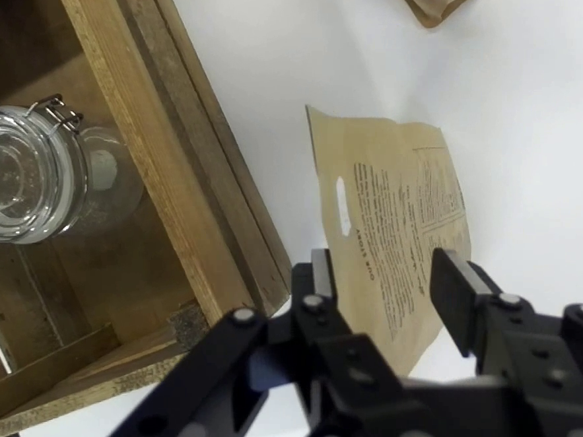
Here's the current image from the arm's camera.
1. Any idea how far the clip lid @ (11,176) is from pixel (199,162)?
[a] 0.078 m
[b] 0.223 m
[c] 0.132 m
[c] 0.132 m
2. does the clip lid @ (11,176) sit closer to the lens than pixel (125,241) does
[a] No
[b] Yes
[b] Yes
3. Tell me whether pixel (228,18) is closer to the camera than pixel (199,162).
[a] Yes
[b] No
[b] No
